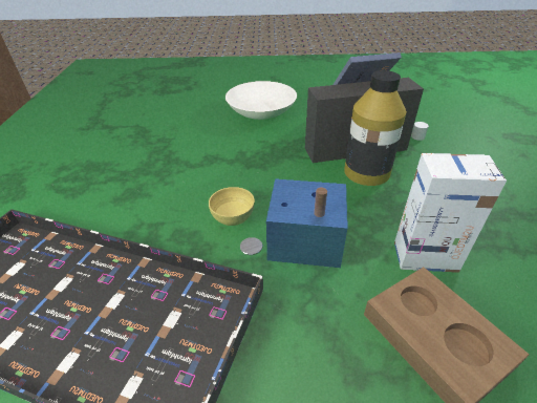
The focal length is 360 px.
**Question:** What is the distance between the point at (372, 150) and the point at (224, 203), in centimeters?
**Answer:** 18.3 centimetres

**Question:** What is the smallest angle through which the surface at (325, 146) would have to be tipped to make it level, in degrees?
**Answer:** 90°

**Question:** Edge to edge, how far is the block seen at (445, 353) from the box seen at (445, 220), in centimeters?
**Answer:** 1.2 centimetres

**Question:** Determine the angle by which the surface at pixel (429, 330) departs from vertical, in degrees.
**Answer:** 90°

